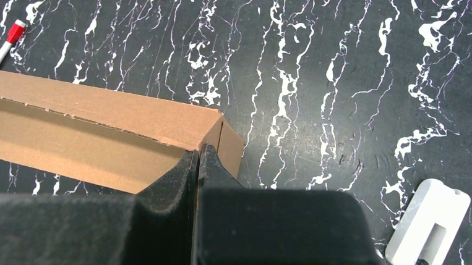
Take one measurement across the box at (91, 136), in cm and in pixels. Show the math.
Real size ≈ 6.6 cm
Endpoints: (83, 180), (100, 88)
Apparent size = √((100 − 83)² + (180 − 88)²) = 94 px
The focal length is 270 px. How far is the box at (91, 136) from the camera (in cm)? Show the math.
Distance = focal length × real size / apparent size = 270 × 6.6 / 94 = 19.0 cm
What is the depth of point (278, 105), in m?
0.355
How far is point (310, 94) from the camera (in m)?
0.350
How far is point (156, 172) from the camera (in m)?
0.180
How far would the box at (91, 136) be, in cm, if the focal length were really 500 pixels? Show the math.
Distance = focal length × real size / apparent size = 500 × 6.6 / 94 = 35.1 cm
